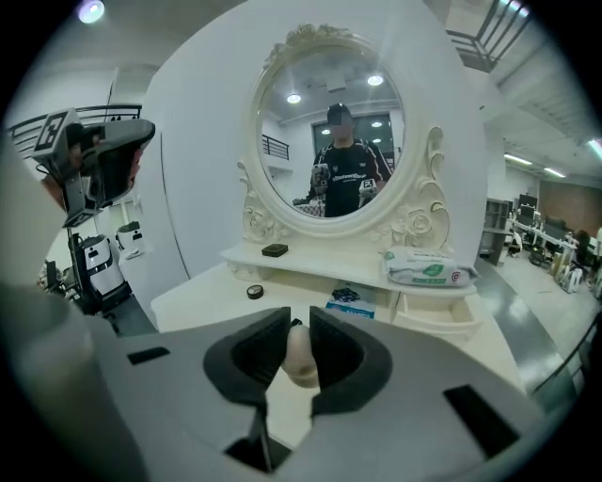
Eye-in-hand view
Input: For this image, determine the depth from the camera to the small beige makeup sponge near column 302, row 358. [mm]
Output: Estimated at 87 millimetres.
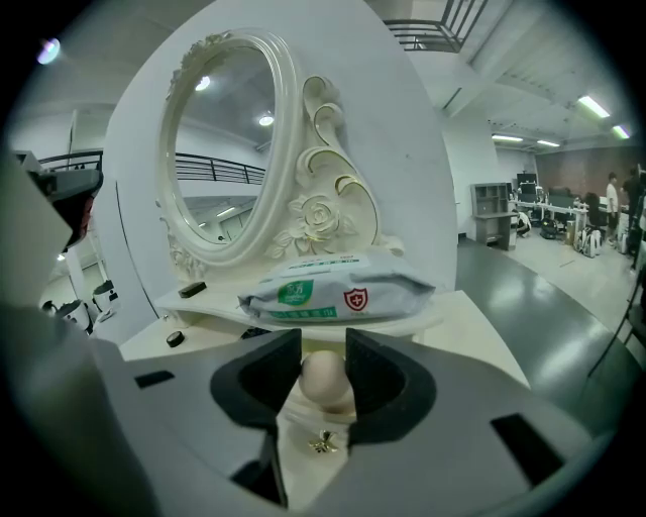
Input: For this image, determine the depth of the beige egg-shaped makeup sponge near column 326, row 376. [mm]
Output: Estimated at 91 millimetres.
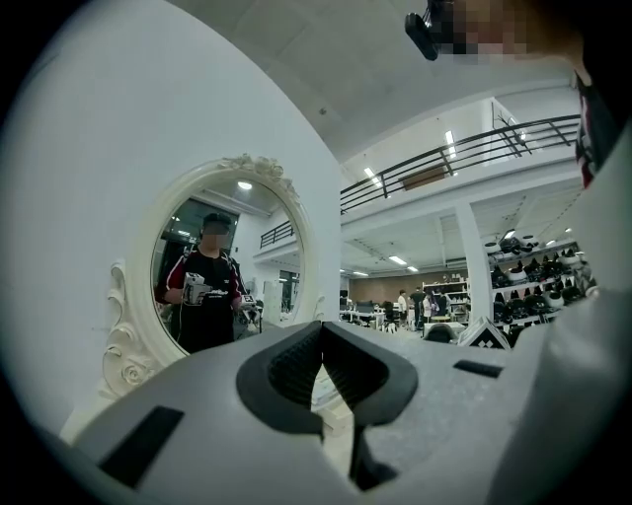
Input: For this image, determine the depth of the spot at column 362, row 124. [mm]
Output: Estimated at 3160 millimetres.
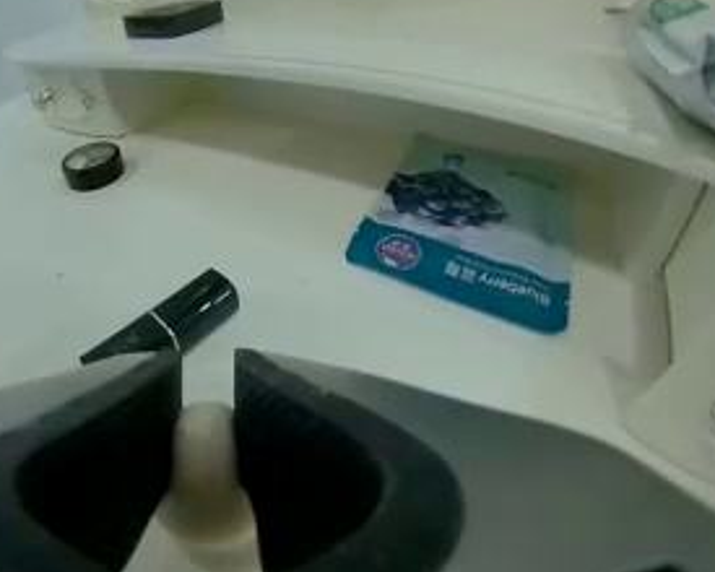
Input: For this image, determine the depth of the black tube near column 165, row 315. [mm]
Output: Estimated at 158 millimetres.
